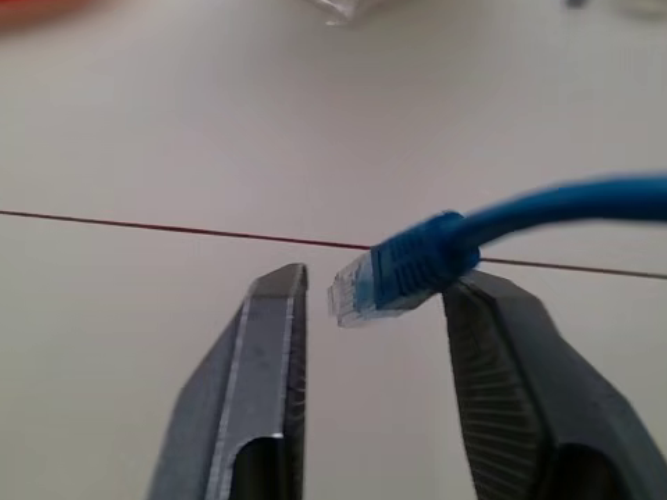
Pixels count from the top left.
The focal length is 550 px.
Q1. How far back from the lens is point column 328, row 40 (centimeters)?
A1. approximately 29.2 cm

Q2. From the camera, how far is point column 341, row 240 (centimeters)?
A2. approximately 19.9 cm

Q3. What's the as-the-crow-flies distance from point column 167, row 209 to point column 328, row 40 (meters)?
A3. approximately 0.137 m

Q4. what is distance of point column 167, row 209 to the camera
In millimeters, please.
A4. approximately 217 mm

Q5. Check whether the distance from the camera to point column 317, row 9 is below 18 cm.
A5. no

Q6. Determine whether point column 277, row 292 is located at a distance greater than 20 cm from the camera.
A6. no

